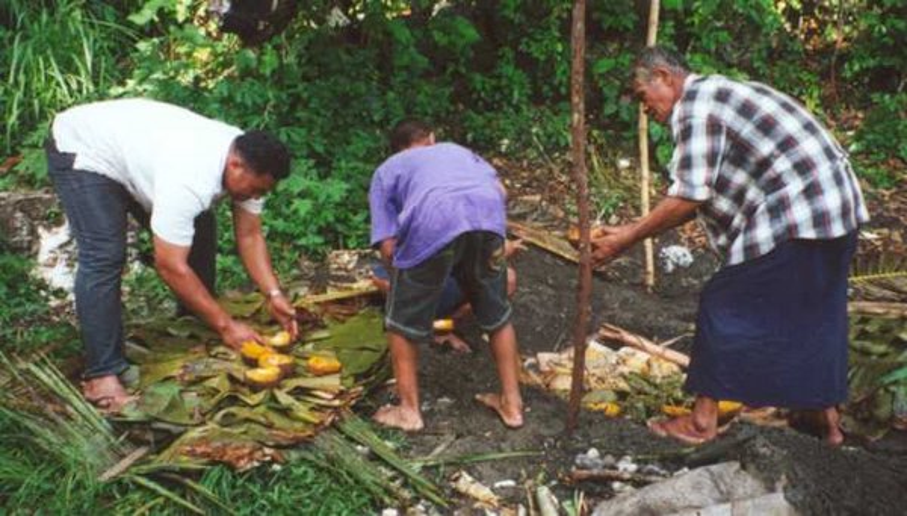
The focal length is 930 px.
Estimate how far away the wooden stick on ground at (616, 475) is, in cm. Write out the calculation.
Edge pixels: (568, 474), (664, 478)
Physical span ≈ 37.2 cm
Span in pixels = sqrt((664 - 568)^2 + (478 - 474)^2) = 96 px
Distance = focal length * physical span / span in pixels = 930 * 37.2 / 96 = 360.4 cm
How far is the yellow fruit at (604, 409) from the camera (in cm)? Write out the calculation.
Edge pixels: (587, 408), (622, 408)
Physical span ≈ 16.3 cm
Span in pixels = 622 - 587 = 35 px
Distance = focal length * physical span / span in pixels = 930 * 16.3 / 35 = 433.1 cm
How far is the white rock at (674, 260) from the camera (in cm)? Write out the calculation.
Edge pixels: (660, 265), (692, 254)
Physical span ≈ 22.9 cm
Span in pixels = sqrt((692 - 660)^2 + (265 - 254)^2) = 34 px
Distance = focal length * physical span / span in pixels = 930 * 22.9 / 34 = 626.4 cm
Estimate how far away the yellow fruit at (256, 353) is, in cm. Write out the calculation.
Edge pixels: (245, 361), (264, 344)
Physical span ≈ 11.4 cm
Span in pixels = sqrt((264 - 245)^2 + (361 - 344)^2) = 25 px
Distance = focal length * physical span / span in pixels = 930 * 11.4 / 25 = 424.1 cm
